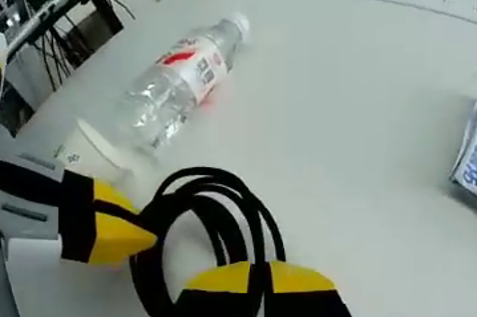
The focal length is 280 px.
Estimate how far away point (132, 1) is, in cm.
171.9
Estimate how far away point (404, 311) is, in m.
0.116
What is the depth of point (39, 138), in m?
0.371
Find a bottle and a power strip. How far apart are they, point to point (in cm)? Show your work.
Bottle: pixel (178, 81), depth ≈ 23.8 cm
Power strip: pixel (476, 15), depth ≈ 24.5 cm
Gap across the image ≈ 36.2 cm
Depth gap = 24.5 − 23.8 = 0.7 cm
Distance = √(gap across the image² + depth gap²) = √(36.2² + 0.7²) = 36.2 cm
